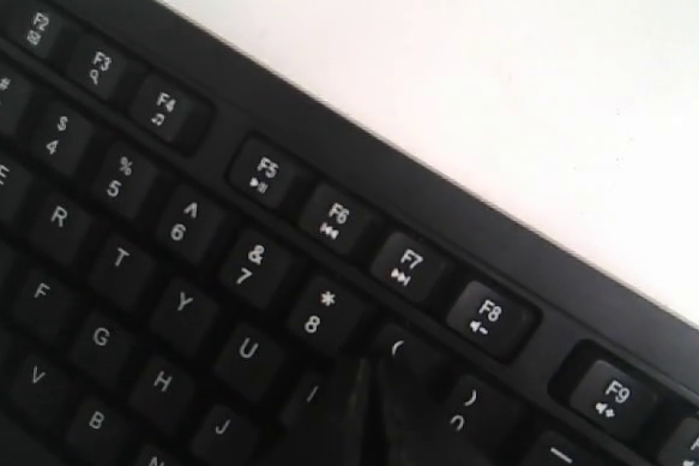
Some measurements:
My fingers vs the keyboard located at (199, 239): how far apart, left to right? I need it in m.
left: 0.040 metres
in my own camera frame should I move up or down so I'm pointing straight at the keyboard
up
would 0.08 metres of forward travel leave the gripper short of the keyboard
no
